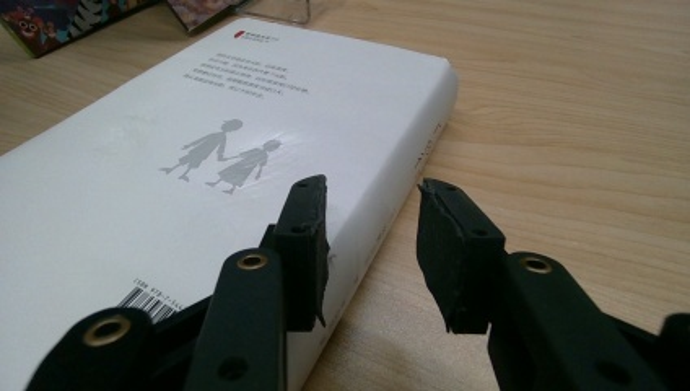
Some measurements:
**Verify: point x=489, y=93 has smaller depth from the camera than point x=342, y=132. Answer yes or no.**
no

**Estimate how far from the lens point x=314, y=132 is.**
The camera is 15.0 cm from point x=314, y=132.

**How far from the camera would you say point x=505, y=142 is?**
It's about 20.3 cm away.

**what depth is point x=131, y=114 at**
16.2 cm or so.

